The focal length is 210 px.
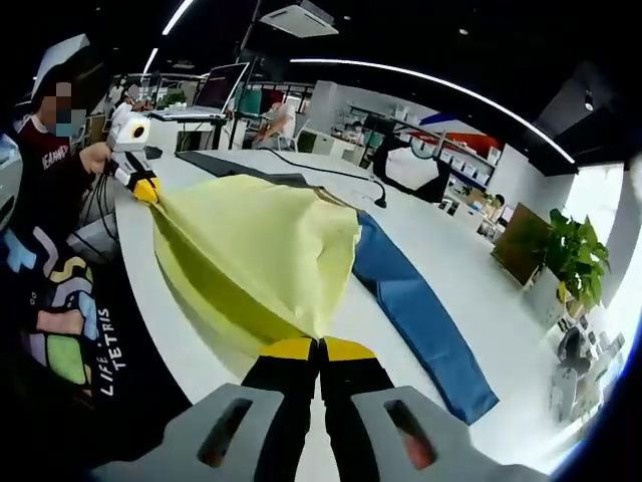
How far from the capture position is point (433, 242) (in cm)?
49.3

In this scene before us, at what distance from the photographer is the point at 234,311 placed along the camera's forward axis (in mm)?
167

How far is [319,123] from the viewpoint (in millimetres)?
5611

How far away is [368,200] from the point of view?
604mm

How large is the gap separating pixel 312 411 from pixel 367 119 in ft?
14.260

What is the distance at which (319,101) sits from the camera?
5412mm

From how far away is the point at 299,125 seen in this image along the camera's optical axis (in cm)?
241.3

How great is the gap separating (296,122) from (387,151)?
1.759 meters

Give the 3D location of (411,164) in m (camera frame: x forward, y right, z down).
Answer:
(1.088, 0.540, -0.443)

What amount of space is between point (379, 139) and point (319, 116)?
2.886 m

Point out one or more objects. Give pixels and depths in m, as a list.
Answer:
- yellow garment (261, 261): 0.222 m
- blue strip (415, 311): 0.239 m

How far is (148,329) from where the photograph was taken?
0.393 ft

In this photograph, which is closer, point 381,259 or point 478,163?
point 381,259

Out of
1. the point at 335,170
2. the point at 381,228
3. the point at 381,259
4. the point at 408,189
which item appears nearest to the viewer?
the point at 381,259

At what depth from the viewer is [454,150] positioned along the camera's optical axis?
378.5 cm

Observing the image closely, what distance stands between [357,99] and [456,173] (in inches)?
129.57

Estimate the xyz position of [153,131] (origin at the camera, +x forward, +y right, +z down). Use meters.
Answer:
(1.313, -1.530, -1.015)

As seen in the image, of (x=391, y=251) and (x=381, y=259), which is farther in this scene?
(x=391, y=251)
